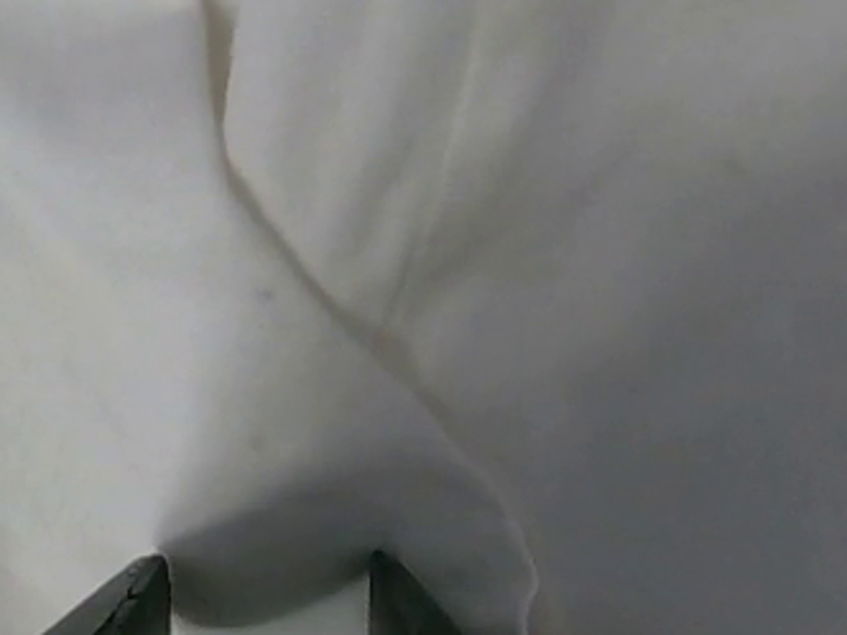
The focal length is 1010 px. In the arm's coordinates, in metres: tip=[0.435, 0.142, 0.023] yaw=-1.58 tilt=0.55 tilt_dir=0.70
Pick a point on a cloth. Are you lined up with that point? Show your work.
Cloth: pixel (590, 233)
Spot straight below the gripper: (274, 571)
Gap right in the picture ≈ 0.040 m
Gap up in the picture ≈ 0.054 m
Picture right, in the arm's axes = (cos(yaw), sin(yaw)) = (cos(-1.58), sin(-1.58)) = (-0.009, -1.000)
Picture up, in the arm's axes = (-sin(yaw), cos(yaw)) = (1.000, -0.009)
Move = gap right × picture right + gap up × picture up = 0.040 × (-0.009, -1.000) + 0.054 × (1.000, -0.009) = (0.054, -0.040) m
New position = tip + move = (0.435, 0.142) + (0.054, -0.040) = (0.489, 0.102) m
Distance to move = √(0.054² + (-0.040)²) = 0.067 m
Lined up (within 0.02 m)? 0.067 ≥ 0.02, so no
